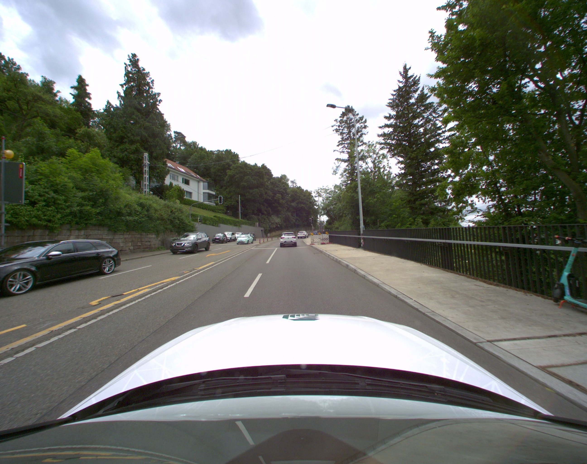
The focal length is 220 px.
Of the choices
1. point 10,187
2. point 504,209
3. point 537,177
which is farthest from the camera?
point 10,187

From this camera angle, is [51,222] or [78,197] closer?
[51,222]

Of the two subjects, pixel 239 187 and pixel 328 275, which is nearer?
pixel 328 275

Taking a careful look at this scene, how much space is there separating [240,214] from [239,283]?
165 ft

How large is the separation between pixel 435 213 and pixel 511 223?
56.3ft

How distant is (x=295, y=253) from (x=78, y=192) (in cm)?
1310

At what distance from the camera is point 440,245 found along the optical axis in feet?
24.1

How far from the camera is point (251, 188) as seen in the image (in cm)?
6274

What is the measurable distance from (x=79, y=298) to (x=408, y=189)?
1137 inches

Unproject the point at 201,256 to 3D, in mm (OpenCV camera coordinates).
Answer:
(-6640, 1771, 15246)

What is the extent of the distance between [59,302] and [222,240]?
2875 centimetres

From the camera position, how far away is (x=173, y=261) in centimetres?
1267

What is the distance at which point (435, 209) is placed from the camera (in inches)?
802

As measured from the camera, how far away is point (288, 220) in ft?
249

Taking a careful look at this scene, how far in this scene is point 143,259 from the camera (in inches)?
563

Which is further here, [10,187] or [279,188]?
[279,188]

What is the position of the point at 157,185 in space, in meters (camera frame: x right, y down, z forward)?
(-28.95, -9.10, 45.31)

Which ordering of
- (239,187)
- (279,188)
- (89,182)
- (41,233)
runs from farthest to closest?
(279,188) > (239,187) > (89,182) > (41,233)

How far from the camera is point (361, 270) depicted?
754 cm

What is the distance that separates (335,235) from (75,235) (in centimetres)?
1921

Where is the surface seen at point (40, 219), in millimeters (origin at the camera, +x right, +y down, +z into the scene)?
(-11886, -509, 10148)

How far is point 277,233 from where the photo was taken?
7070 cm

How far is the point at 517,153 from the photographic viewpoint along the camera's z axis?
15.6 ft
